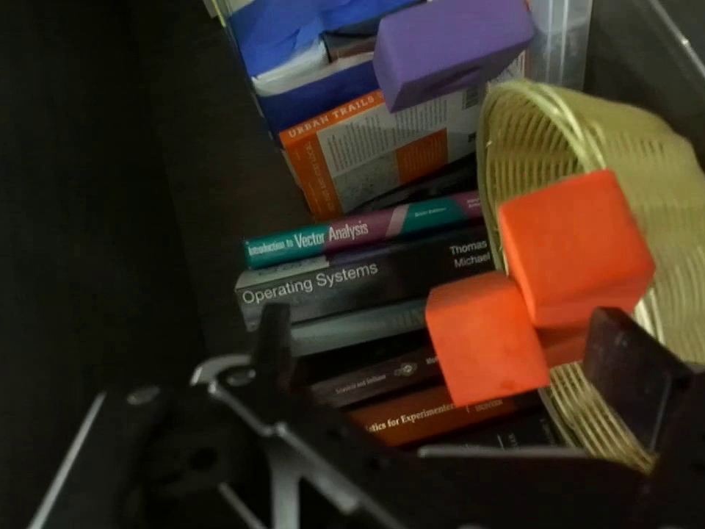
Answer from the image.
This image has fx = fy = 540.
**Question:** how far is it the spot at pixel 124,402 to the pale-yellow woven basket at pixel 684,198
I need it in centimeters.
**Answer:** 22.2 cm

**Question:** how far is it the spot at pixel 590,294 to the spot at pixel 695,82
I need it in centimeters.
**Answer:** 12.3 cm

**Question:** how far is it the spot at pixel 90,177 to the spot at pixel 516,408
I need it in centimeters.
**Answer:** 36.9 cm

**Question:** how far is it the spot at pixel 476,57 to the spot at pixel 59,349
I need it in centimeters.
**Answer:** 28.3 cm

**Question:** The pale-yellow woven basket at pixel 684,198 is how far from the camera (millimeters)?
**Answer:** 223 mm

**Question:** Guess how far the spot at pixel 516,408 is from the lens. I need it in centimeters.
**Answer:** 37.2 cm

